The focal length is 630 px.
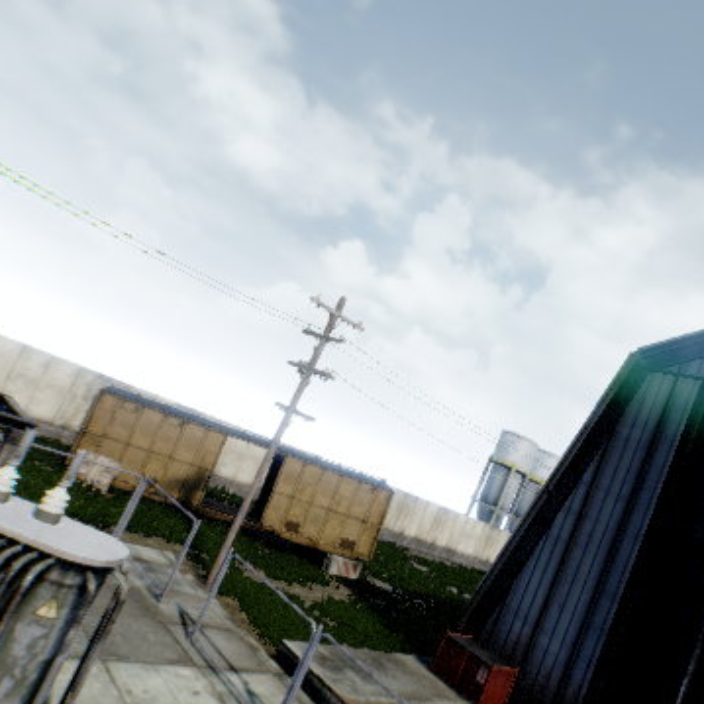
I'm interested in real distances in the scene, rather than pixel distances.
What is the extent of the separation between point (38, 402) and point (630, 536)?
25.5 metres

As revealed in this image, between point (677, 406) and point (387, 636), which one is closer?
point (677, 406)

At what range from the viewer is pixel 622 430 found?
17.7m

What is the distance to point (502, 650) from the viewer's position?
17649 mm

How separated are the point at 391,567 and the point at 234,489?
9896 millimetres

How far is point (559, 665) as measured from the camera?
16.3 metres

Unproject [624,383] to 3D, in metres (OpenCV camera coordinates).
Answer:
(8.36, 1.00, 18.23)

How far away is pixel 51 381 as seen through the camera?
98.6 ft

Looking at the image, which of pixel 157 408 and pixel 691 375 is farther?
pixel 157 408

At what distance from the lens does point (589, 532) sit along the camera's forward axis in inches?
677

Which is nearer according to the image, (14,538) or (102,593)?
(14,538)

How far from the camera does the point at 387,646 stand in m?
20.2

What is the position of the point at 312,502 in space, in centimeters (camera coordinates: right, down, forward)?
(-155, 662, 2738)

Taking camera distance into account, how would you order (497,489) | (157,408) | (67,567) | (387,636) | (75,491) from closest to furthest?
1. (67,567)
2. (387,636)
3. (75,491)
4. (157,408)
5. (497,489)

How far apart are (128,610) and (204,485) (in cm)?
1155

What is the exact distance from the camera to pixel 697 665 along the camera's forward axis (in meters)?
13.8

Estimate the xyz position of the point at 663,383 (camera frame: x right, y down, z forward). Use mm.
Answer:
(9172, 959, 17376)

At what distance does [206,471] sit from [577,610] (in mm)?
15829

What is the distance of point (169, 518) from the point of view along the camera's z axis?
24.3m

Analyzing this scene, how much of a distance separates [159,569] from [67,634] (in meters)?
10.6

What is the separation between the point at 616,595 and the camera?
15918 millimetres

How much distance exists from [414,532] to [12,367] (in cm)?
2802

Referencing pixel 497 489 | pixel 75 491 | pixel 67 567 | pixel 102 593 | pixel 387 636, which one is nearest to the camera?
pixel 67 567
